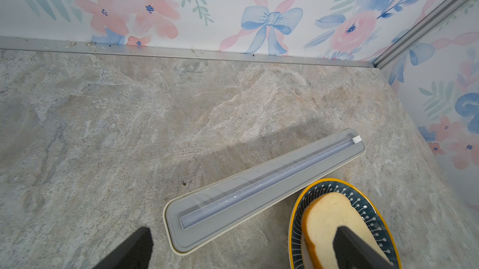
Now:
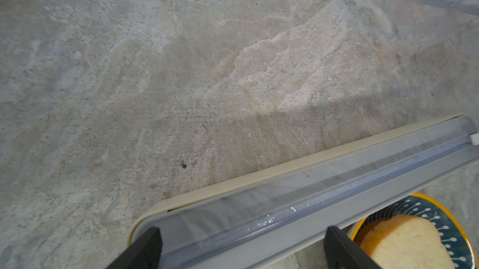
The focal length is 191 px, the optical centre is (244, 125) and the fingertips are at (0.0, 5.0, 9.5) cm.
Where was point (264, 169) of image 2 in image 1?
[235, 174]
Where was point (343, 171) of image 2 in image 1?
[278, 167]
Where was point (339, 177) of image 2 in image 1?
[276, 170]
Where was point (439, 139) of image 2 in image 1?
[335, 143]
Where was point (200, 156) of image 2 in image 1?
[194, 176]
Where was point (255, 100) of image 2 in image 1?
[225, 138]
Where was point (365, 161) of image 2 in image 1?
[290, 160]
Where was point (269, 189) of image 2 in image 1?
[237, 180]
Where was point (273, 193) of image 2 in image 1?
[240, 182]
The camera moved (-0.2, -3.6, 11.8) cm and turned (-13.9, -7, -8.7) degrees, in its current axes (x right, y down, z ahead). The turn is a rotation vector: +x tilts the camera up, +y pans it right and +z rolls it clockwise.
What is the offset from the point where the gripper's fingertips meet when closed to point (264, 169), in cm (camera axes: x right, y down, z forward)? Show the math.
Same point in image 1: (235, 174)
Lens distortion: small
With the camera's turn undone = (235, 174) rotated by (13.9, 7, 8.7) degrees = (255, 127)
Shift in y = 127 − 169 = -42 px
Pixels from centre = 127 − 125 = 2 px
Depth = (focal length × move down − pixels from centre × move ahead) / shift = (191 × (-3.6) − 2 × 11.8) / (-42) = (-687.6 − 23.6) / (-42) = -711.2 / (-42) = 16.9 cm
Right of the camera ≈ 1.8 cm
Down from the camera ≈ 3.7 cm
Offset = (right, down, depth) − fingertips = (1.8, 3.7, 16.9) − (0.0, 5.0, 9.5) = (1.8, -1.3, 7.4) cm
Between the fingers? no
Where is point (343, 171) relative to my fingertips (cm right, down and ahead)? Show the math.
Same point in image 1: (278, 167)
Lens distortion: small
With the camera's turn undone = (278, 167) rotated by (13.9, 7, 8.7) degrees = (298, 127)
Shift in x = 298 − 343 = -45 px
Pixels from centre = 298 − 244 = 54 px
Depth = (focal length × move right − pixels from centre × move ahead) / shift = (191 × (-0.2) − 54 × 11.8) / (-45) = (-38.2 − 637.2) / (-45) = -675.4 / (-45) = 15.0 cm
Right of the camera ≈ 7.8 cm
Down from the camera ≈ 3.4 cm
Offset = (right, down, depth) − fingertips = (7.8, 3.4, 15.0) − (0.0, 5.0, 9.5) = (7.8, -1.6, 5.5) cm
Between the fingers? no
